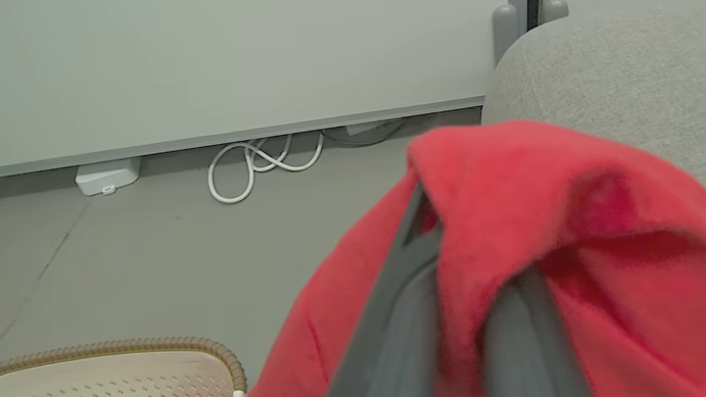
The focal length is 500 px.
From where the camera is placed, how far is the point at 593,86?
0.340m

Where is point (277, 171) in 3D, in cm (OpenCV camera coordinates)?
(-12.9, -4.8, 91.4)

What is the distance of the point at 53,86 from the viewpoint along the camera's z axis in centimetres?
83.6

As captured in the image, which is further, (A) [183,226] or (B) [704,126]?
(A) [183,226]

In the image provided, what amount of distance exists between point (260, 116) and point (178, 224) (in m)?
0.211

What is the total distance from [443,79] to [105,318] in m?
0.592

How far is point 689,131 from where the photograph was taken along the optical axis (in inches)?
10.70

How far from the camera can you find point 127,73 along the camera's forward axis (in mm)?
815

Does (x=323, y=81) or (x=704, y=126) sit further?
(x=323, y=81)

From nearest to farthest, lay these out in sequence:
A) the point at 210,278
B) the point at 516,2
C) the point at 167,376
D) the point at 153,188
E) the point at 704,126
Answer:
the point at 704,126
the point at 167,376
the point at 516,2
the point at 210,278
the point at 153,188

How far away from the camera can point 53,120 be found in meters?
0.880

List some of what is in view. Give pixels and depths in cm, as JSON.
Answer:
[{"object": "cream basket", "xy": [80, 352], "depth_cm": 52.9}]

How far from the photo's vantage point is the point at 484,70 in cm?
78.3

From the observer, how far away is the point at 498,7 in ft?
2.315

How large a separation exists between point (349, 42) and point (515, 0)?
10.28 inches

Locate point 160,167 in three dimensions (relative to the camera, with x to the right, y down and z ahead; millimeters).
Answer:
(-342, -60, 992)

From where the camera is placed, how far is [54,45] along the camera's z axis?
78.6 centimetres

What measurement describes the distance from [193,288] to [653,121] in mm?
653
